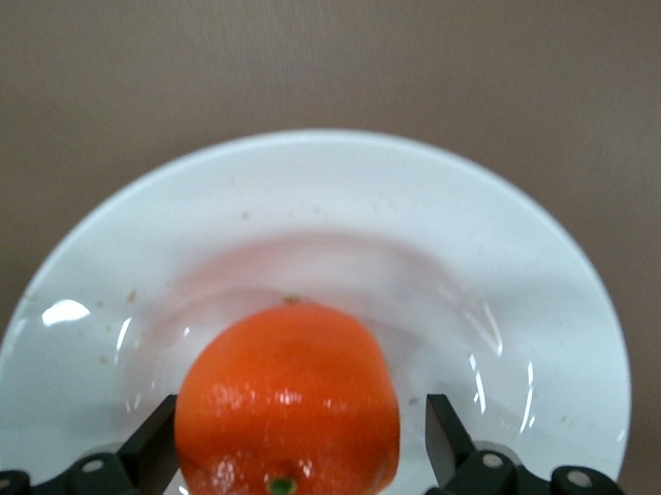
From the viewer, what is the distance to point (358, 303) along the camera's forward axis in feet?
0.513

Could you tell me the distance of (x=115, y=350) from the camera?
0.148m

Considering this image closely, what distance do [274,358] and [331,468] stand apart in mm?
34

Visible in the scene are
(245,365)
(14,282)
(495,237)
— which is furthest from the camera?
(14,282)

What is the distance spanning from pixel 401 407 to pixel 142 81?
0.162 meters

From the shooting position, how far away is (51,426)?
14.7 centimetres

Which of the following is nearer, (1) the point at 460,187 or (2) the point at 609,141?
(1) the point at 460,187

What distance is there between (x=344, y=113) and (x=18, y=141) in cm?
12.1

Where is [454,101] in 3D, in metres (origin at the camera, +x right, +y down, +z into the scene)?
(0.045, -0.056, 0.149)

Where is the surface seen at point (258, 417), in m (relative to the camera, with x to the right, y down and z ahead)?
(-0.021, 0.046, 0.110)

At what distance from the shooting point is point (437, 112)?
15.0 centimetres

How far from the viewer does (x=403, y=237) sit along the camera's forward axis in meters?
0.144

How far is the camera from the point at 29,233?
0.507 ft

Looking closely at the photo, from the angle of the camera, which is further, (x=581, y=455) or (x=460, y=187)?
(x=581, y=455)

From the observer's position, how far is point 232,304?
155 millimetres

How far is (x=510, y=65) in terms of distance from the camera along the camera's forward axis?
0.146 metres

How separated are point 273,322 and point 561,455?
0.425 feet
